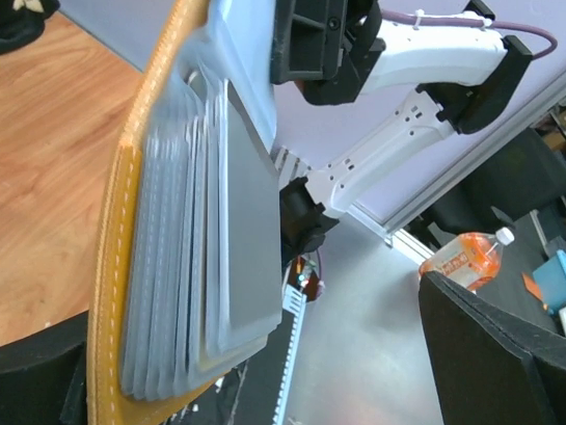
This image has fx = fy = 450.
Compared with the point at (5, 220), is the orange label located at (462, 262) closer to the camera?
no

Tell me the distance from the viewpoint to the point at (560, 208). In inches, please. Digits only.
197.1

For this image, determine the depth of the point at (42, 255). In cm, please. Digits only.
49.5

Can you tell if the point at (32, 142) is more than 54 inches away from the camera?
no

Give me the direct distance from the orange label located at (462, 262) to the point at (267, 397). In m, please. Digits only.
0.504

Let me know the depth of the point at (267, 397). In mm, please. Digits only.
545

